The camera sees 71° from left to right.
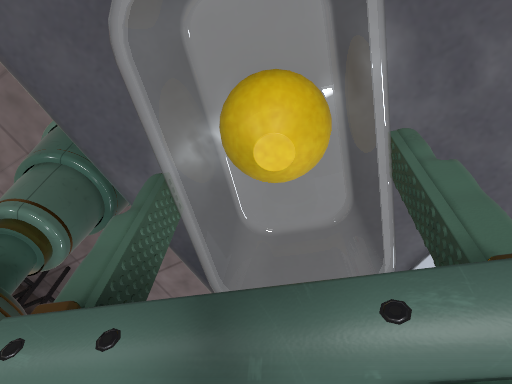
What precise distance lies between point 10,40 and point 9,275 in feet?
1.937

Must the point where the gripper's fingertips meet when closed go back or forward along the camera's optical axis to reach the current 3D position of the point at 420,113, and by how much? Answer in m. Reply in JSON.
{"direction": "forward", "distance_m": 0.042}

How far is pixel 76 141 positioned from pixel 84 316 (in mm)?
173

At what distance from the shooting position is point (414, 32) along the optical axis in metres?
0.173

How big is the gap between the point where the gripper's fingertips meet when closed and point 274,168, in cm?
1.3

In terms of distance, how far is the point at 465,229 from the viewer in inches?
3.37

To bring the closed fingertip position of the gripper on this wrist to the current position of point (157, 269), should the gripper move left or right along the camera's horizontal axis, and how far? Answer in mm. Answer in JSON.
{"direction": "left", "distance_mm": 45}

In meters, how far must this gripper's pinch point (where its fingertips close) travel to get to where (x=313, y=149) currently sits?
0.026

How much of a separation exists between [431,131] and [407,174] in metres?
0.097

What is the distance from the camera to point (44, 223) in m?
0.701

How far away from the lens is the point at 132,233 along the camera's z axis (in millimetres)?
119

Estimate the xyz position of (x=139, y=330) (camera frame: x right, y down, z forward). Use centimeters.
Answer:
(-2.1, 2.5, 6.5)

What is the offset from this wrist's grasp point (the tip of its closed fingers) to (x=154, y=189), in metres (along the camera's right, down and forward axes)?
(-0.050, 0.007, -0.009)

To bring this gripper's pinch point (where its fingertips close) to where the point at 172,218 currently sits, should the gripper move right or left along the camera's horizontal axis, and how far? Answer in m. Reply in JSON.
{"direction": "left", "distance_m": 0.044}

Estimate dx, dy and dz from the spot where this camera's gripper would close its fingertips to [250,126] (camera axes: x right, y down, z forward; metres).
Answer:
(-0.012, -0.021, 0.008)

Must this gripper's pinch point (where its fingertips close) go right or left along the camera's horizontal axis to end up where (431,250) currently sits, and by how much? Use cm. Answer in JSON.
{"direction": "right", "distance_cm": 4.2}

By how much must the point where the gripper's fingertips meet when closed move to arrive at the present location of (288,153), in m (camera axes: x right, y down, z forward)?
(0.006, -0.009, 0.009)

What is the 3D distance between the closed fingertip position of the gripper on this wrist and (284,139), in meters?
0.016

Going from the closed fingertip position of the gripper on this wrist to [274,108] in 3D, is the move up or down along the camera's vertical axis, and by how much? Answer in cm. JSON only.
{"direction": "up", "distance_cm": 2.9}

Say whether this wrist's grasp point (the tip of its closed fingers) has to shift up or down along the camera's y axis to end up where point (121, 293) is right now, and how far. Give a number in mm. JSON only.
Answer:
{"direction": "down", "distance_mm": 38}
